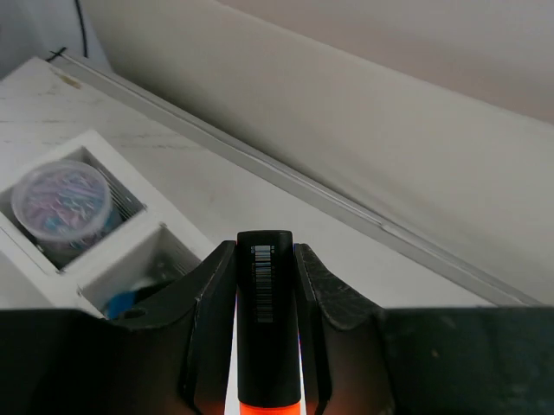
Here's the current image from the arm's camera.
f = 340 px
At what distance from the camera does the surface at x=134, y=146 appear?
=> Approximately 16.9 inches
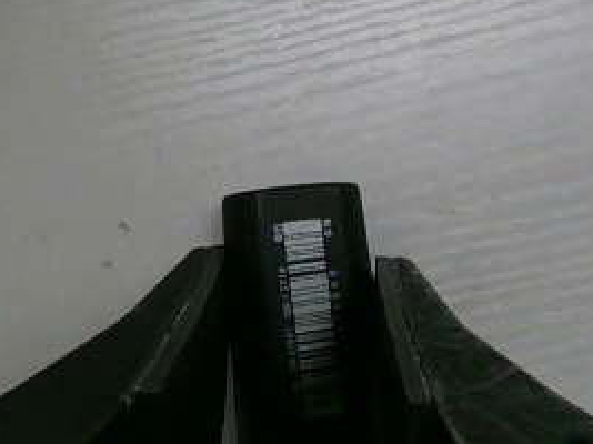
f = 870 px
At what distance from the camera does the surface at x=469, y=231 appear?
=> Approximately 6.1 inches
